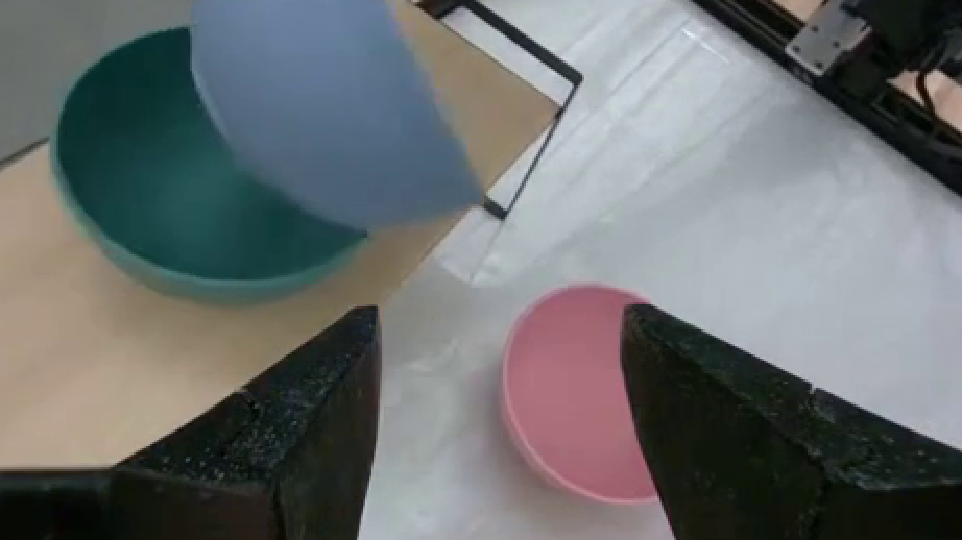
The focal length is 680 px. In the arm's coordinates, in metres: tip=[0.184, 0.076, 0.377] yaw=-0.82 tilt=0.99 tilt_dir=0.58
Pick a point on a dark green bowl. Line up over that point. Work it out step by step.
Dark green bowl: at (174, 203)
Spot straight below the gripper: below the image
Gap right in the image: about -0.098 m
Gap up in the image: about 0.150 m
Image right, in the arm's axes = (cos(yaw), sin(yaw)) = (cos(-0.82), sin(-0.82)) = (0.682, -0.731)
Image up, in the arm's axes = (-sin(yaw), cos(yaw)) = (0.731, 0.682)
Move = gap right * image right + gap up * image up = -0.098 * (0.682, -0.731) + 0.150 * (0.731, 0.682) = (0.043, 0.174) m
Goal = tip + move = (0.184, 0.076) + (0.043, 0.174) = (0.227, 0.250) m
Length of the move = sqrt(0.043^2 + 0.174^2) = 0.179 m
Lined up already (within 0.02 m)? 0.179 >= 0.02, so no
